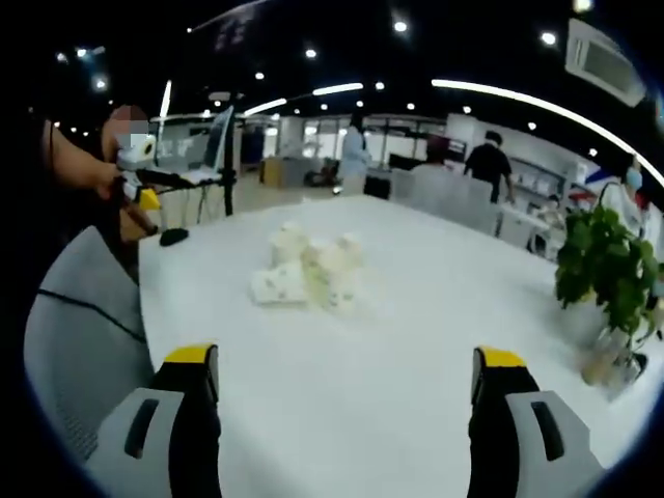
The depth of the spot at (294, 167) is 5.25 m.
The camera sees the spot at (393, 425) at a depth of 0.18 m.
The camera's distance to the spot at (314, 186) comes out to 5.75 m.
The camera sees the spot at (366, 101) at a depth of 4.78 m.
